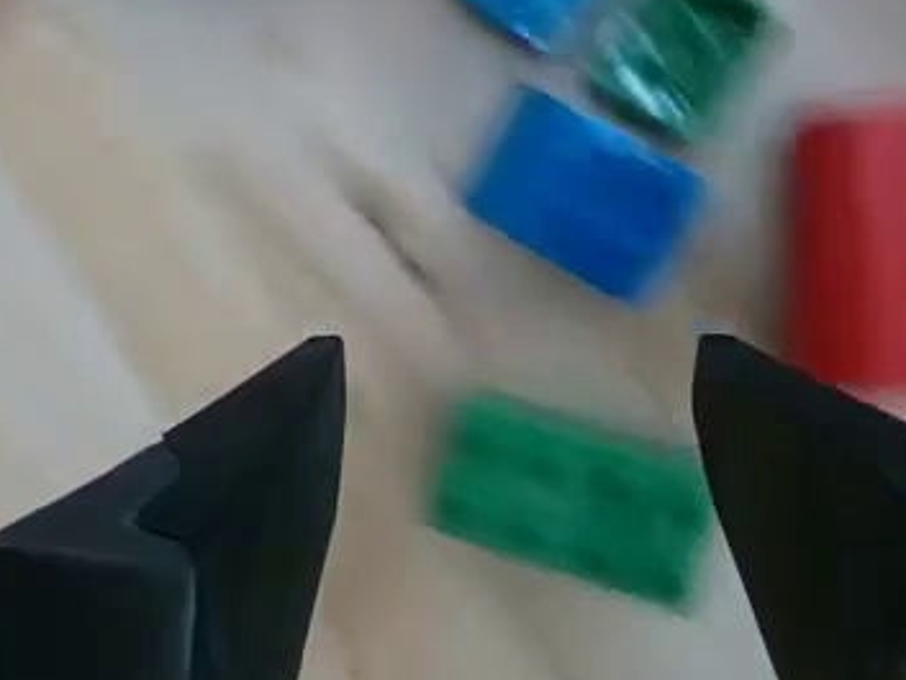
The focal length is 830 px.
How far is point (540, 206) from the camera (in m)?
0.183
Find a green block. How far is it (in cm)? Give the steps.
Location: (565, 496)
Edges: (444, 459), (705, 536)
Apparent size = sqrt((705 - 444)**2 + (536 - 459)**2) = 272 px
True size ~ 5.9 cm
Distance = focal length * true size / apparent size = 830 * 5.9 / 272 = 18.0 cm
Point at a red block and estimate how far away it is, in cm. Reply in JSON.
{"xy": [863, 296], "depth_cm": 16.4}
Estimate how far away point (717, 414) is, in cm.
9.6
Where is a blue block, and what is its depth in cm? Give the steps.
Location: (589, 198)
Edges: (497, 146), (676, 246)
Apparent size = sqrt((676 - 497)**2 + (246 - 146)**2) = 205 px
True size ~ 4.5 cm
Distance = focal length * true size / apparent size = 830 * 4.5 / 205 = 18.2 cm
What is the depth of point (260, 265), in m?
0.216
